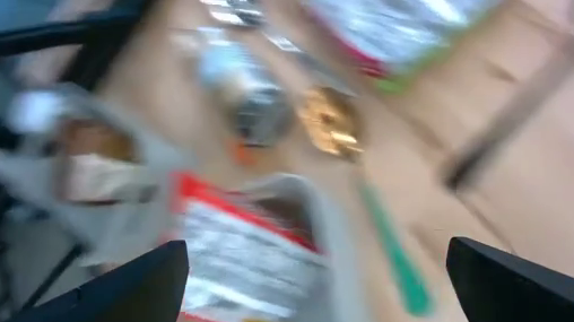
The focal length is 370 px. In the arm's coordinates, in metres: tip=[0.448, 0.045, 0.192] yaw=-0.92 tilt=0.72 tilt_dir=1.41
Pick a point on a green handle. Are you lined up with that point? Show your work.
Green handle: pixel (405, 270)
Going straight down, the gripper lands at: (442, 253)
Gap right in the image ≈ -0.028 m
Gap up in the image ≈ -0.014 m
Image right, in the arm's axes = (cos(yaw), sin(yaw)) = (cos(-0.92), sin(-0.92)) = (0.606, -0.796)
Image up, in the arm's axes = (-sin(yaw), cos(yaw)) = (0.796, 0.606)
Move = gap right * image right + gap up * image up = -0.028 * (0.606, -0.796) + (-0.014) * (0.796, 0.606) = (-0.028, 0.014) m
New position = tip + move = (0.448, 0.045) + (-0.028, 0.014) = (0.420, 0.059) m
Length of the move = sqrt((-0.028)^2 + 0.014^2) = 0.031 m
Lined up (within 0.02 m)? 0.031 >= 0.02, so no
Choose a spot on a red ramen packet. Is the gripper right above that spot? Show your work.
Red ramen packet: pixel (257, 266)
Going straight down, the gripper lands at: (442, 253)
Gap right in the image ≈ -0.119 m
Gap up in the image ≈ -0.009 m
Image right, in the arm's axes = (cos(yaw), sin(yaw)) = (cos(-0.92), sin(-0.92)) = (0.606, -0.796)
Image up, in the arm's axes = (-sin(yaw), cos(yaw)) = (0.796, 0.606)
Move = gap right * image right + gap up * image up = -0.119 * (0.606, -0.796) + (-0.009) * (0.796, 0.606) = (-0.079, 0.089) m
New position = tip + move = (0.448, 0.045) + (-0.079, 0.089) = (0.369, 0.134) m
Length of the move = sqrt((-0.079)^2 + 0.089^2) = 0.119 m
Lined up (within 0.02 m)? 0.119 >= 0.02, so no
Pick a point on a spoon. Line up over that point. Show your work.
Spoon: pixel (328, 113)
Going straight down, the gripper lands at: (442, 253)
Gap right in the image ≈ -0.078 m
Gap up in the image ≈ 0.114 m
Image right, in the arm's axes = (cos(yaw), sin(yaw)) = (cos(-0.92), sin(-0.92)) = (0.606, -0.796)
Image up, in the arm's axes = (-sin(yaw), cos(yaw)) = (0.796, 0.606)
Move = gap right * image right + gap up * image up = -0.078 * (0.606, -0.796) + 0.114 * (0.796, 0.606) = (0.043, 0.131) m
New position = tip + move = (0.448, 0.045) + (0.043, 0.131) = (0.491, 0.176) m
Length of the move = sqrt(0.043^2 + 0.131^2) = 0.138 m
Lined up already (within 0.02 m)? 0.138 >= 0.02, so no
